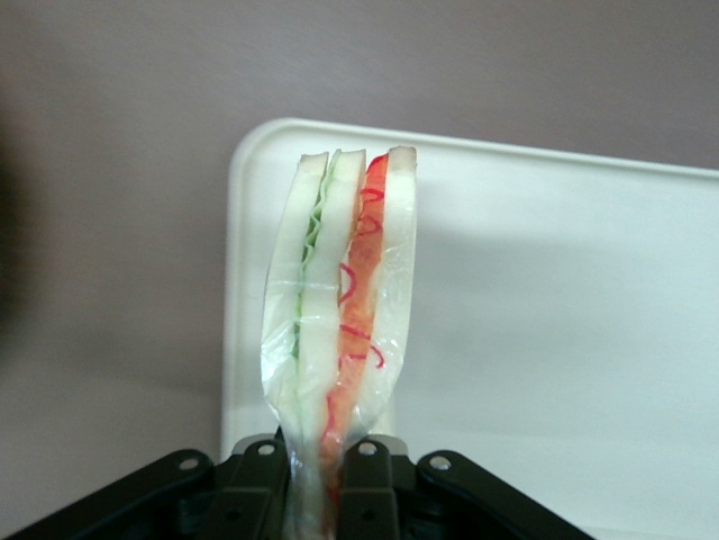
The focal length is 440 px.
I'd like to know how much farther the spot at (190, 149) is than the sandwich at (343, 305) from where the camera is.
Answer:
The spot at (190, 149) sits 12.1 cm further back.
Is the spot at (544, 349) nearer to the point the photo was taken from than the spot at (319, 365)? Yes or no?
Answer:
no
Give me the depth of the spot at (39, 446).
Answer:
Approximately 29.4 cm.
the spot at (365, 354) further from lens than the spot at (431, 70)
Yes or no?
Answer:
no
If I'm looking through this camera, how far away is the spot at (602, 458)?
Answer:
29.2 cm or so.
